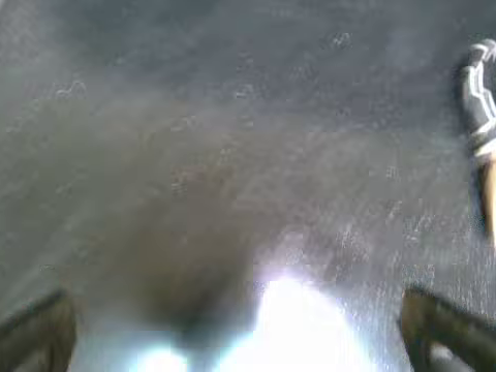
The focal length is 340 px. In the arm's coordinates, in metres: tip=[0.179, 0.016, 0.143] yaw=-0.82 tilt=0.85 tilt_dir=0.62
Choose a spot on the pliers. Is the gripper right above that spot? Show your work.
Pliers: pixel (495, 114)
Spot straight below the gripper: (210, 313)
Gap right in the picture ≈ 0.248 m
Gap up in the picture ≈ 0.176 m
Picture right, in the arm's axes = (cos(yaw), sin(yaw)) = (cos(-0.82), sin(-0.82)) = (0.682, -0.731)
Picture up, in the arm's axes = (-sin(yaw), cos(yaw)) = (0.731, 0.682)
Move = gap right × picture right + gap up × picture up = 0.248 × (0.682, -0.731) + 0.176 × (0.731, 0.682) = (0.298, -0.061) m
Target = tip + move = (0.179, 0.016) + (0.298, -0.061) = (0.477, -0.045) m
Distance to move = √(0.298² + (-0.061)²) = 0.304 m
Lined up (within 0.02 m)? 0.304 ≥ 0.02, so no
